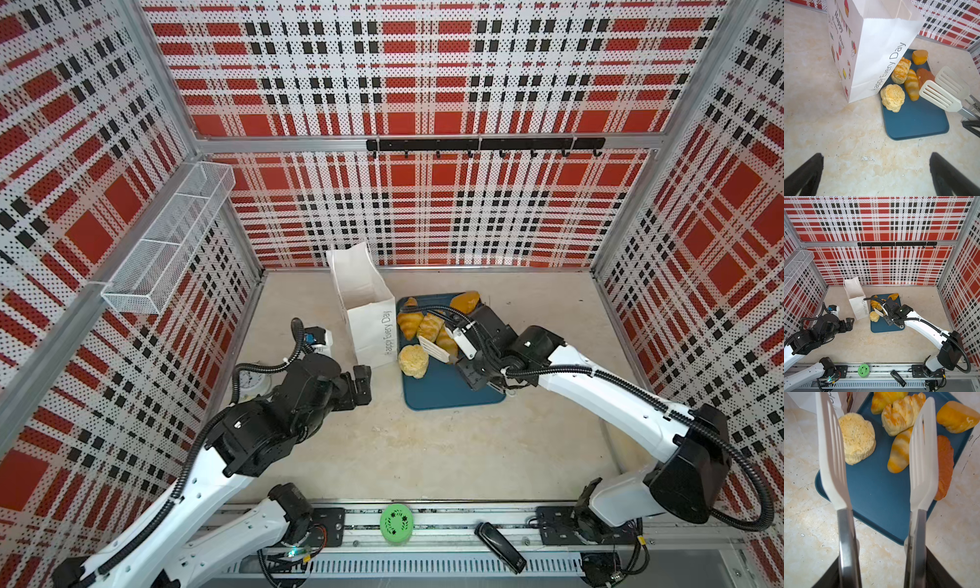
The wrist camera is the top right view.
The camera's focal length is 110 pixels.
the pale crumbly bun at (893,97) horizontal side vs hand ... Right.
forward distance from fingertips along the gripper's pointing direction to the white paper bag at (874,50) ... 14.4 cm.
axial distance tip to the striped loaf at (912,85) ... 33.4 cm.
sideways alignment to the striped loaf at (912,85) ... Right 14.4 cm.
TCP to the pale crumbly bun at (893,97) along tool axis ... 26.0 cm.
